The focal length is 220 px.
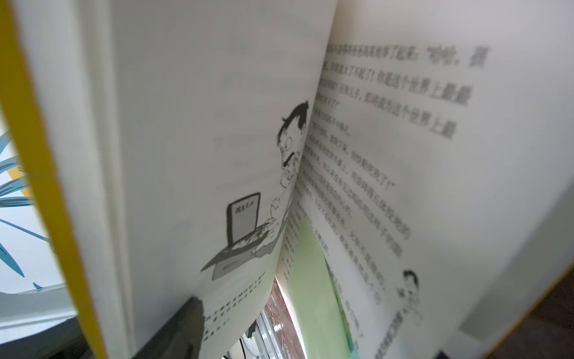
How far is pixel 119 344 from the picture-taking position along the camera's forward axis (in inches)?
2.97

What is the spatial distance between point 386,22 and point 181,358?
0.432 feet

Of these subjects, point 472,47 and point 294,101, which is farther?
point 294,101

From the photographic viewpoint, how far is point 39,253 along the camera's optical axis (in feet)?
1.705

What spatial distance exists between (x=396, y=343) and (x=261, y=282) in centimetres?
9.5

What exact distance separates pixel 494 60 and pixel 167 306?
122 millimetres

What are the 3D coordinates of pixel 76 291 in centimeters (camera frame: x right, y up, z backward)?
(-6.1, -3.0, -6.4)

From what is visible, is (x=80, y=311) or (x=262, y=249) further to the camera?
(x=262, y=249)

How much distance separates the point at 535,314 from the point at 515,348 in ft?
0.045

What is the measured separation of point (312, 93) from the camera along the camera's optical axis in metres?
0.103

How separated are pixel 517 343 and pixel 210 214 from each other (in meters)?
0.109

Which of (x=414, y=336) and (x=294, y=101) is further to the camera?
(x=294, y=101)

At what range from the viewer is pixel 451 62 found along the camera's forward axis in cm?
6.2

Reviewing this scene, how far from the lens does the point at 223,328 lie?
13.2 centimetres

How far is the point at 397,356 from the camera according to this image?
0.254 feet

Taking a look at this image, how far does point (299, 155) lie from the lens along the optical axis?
0.386 feet

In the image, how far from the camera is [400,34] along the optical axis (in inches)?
2.94

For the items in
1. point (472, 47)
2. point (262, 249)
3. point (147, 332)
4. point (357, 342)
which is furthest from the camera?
point (262, 249)

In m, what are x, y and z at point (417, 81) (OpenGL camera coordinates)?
(0.041, 0.029, -0.070)

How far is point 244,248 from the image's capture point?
11.0 centimetres

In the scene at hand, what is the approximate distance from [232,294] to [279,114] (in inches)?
3.70

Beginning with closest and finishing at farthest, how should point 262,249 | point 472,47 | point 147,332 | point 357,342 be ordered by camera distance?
point 472,47 → point 147,332 → point 357,342 → point 262,249

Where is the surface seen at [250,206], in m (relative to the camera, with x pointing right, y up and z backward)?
(-0.016, -0.011, -0.099)
